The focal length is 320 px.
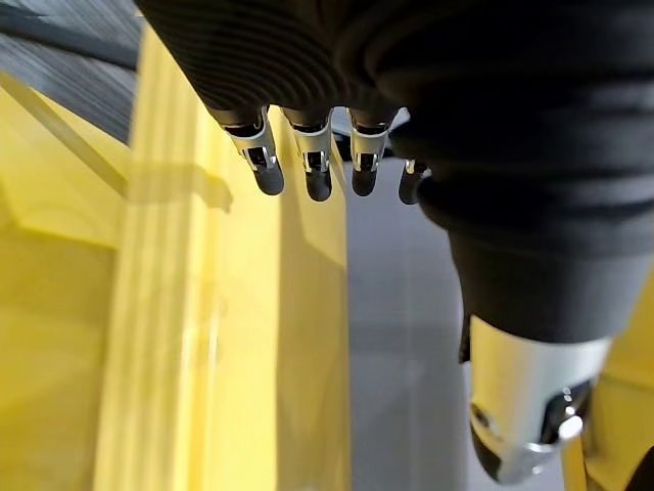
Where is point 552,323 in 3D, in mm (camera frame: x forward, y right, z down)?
(58, 39, 11)

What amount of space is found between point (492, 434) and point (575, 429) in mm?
17

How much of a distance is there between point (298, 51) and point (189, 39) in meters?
0.02

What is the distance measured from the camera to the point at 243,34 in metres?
0.07

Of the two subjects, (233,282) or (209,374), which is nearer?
(209,374)

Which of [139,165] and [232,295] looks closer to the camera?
[139,165]

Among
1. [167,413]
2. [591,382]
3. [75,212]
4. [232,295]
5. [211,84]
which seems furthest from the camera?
[75,212]

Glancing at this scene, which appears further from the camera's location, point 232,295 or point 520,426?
point 232,295

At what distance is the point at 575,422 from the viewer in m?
0.07

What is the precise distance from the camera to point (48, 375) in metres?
0.42

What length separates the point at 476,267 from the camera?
0.202 feet

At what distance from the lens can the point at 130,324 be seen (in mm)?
142

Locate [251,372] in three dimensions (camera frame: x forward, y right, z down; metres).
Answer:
(0.195, -0.050, 0.066)

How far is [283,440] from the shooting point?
0.24 metres

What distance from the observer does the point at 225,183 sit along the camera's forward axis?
17.2 cm

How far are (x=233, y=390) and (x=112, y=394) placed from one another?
54mm

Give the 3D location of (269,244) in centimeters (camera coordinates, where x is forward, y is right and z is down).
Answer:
(23.3, -4.7, -1.4)

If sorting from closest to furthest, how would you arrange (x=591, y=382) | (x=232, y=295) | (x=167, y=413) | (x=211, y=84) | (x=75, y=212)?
(x=591, y=382) → (x=211, y=84) → (x=167, y=413) → (x=232, y=295) → (x=75, y=212)

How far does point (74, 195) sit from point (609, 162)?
601mm

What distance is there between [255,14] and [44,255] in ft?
1.69

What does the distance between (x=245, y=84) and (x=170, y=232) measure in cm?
8.7

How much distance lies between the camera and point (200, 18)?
0.06 meters

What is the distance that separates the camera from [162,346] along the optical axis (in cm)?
13.9
